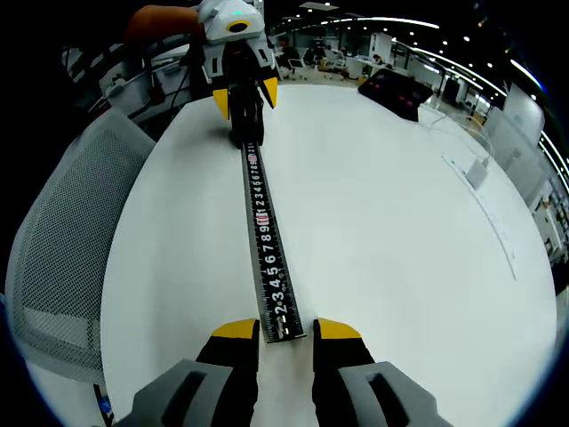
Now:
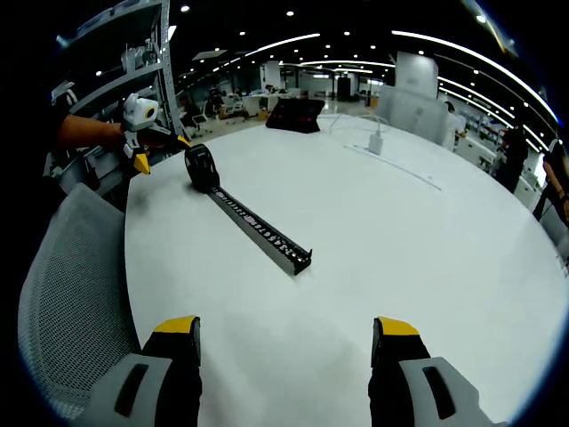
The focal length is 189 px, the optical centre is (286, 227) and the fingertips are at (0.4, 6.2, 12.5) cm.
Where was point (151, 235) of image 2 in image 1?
[160, 187]
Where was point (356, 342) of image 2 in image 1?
out of view
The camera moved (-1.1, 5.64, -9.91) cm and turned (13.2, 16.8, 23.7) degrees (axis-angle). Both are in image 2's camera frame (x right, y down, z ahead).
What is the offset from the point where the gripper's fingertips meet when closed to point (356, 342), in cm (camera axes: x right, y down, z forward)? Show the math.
Same point in image 1: out of view, so can't triangulate
Depth by eye ≈ 13.8 cm
Right of the camera ≈ 6.2 cm
Down from the camera ≈ 10.3 cm
Offset = (right, down, depth) − fingertips = (6.2, 10.3, 13.8) − (0.4, 6.2, 12.5) = (5.8, 4.1, 1.3) cm
Between the fingers? no
